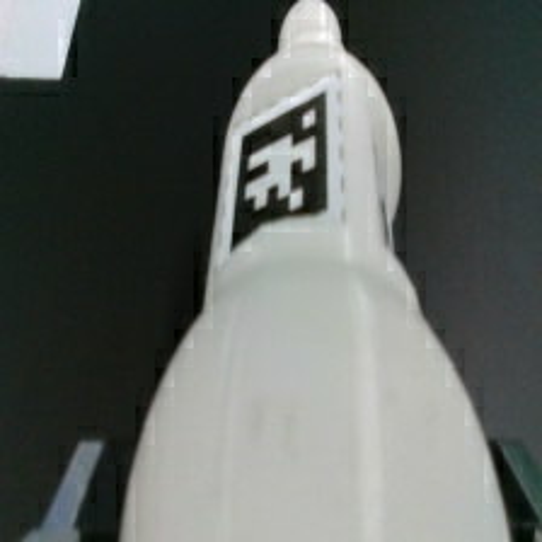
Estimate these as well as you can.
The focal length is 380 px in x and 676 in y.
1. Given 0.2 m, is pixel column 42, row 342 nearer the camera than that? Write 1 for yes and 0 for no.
1
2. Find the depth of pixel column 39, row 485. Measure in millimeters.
98 mm.
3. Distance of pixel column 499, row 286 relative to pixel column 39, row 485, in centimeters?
13.2 cm.
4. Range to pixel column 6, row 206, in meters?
0.124 m.
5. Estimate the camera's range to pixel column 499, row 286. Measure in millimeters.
116 mm.
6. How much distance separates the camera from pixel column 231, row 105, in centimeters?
13.9 cm.
